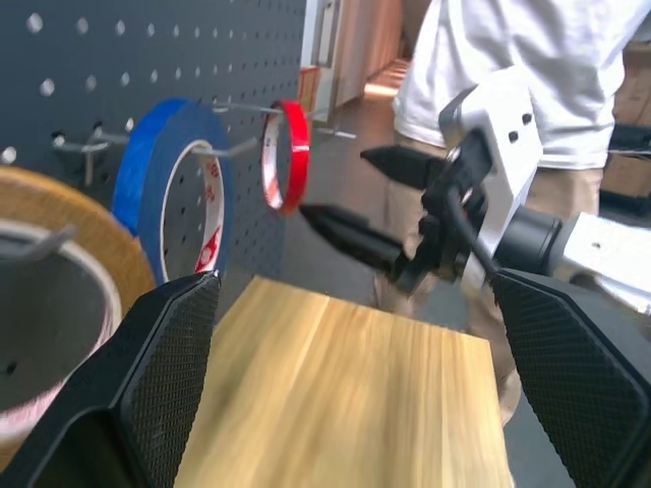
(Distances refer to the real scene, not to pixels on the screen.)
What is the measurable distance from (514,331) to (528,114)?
0.451 feet

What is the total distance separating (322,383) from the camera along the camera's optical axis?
0.37 meters

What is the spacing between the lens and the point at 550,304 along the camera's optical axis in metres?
0.08

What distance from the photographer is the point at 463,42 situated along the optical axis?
732 millimetres

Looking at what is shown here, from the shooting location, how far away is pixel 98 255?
0.12 meters

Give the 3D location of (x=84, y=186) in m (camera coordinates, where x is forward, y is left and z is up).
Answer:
(0.188, 0.114, 0.028)

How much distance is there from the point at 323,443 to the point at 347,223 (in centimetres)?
19.2

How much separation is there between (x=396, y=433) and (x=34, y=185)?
1.041ft

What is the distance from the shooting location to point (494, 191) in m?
0.19

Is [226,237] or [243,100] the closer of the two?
[226,237]

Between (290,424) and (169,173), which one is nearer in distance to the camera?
(169,173)

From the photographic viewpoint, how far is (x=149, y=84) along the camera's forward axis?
21.9 centimetres

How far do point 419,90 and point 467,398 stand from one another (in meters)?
0.62

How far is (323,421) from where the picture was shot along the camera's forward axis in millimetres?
332

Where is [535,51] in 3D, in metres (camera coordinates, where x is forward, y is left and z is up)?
(0.696, -0.370, 0.345)

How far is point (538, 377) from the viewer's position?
3.26 inches

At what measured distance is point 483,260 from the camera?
153mm

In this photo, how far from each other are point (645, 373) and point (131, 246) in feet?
0.42

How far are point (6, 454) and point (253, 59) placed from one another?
0.32 meters

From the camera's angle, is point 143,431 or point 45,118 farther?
point 45,118

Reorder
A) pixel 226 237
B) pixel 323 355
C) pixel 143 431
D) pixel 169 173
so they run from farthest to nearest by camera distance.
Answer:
pixel 323 355 → pixel 226 237 → pixel 169 173 → pixel 143 431

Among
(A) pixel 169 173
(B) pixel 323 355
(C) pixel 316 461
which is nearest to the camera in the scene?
(A) pixel 169 173

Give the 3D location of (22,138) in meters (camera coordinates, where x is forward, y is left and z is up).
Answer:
(0.155, 0.119, 0.042)
